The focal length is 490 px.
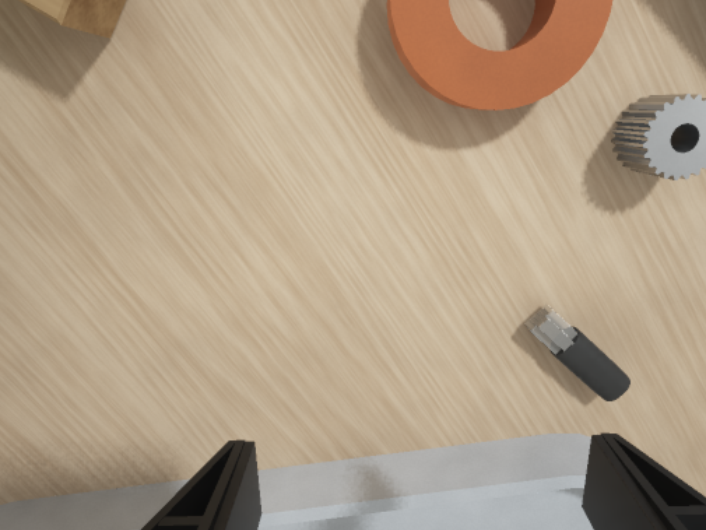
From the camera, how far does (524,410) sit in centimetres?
20.4

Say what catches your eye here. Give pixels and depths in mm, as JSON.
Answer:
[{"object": "plug", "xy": [579, 354], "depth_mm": 182}, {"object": "gear", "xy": [654, 129], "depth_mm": 147}]

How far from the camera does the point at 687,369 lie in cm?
19.7

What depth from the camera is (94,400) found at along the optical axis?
0.206m

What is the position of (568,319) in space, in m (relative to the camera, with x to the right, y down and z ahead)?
(0.086, 0.022, 0.191)

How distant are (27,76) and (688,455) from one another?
29.9 cm

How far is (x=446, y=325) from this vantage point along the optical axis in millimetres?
192

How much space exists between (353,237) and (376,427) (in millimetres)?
84

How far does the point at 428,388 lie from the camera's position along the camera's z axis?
7.92 inches

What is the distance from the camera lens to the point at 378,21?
159 mm

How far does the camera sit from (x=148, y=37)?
0.531 ft

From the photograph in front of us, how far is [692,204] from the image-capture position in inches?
6.89

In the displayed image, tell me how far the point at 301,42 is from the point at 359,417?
5.76 inches

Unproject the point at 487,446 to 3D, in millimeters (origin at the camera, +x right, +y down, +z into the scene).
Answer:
(57, 77, 206)
